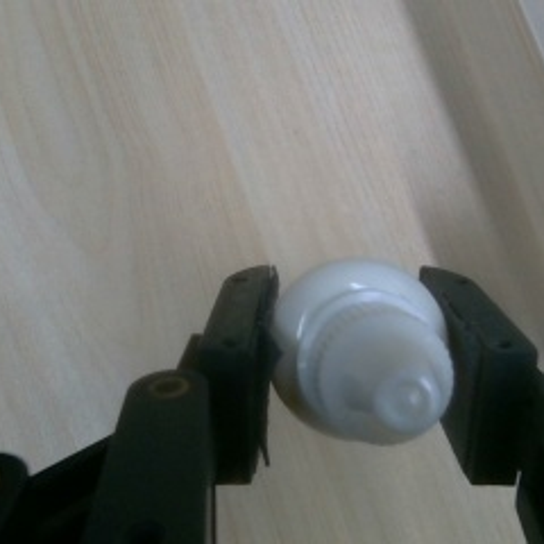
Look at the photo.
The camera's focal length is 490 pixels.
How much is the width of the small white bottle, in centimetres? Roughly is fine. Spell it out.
three centimetres
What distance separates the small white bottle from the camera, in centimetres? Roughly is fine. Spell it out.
seven centimetres
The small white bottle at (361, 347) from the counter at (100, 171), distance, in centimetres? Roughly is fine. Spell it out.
eleven centimetres
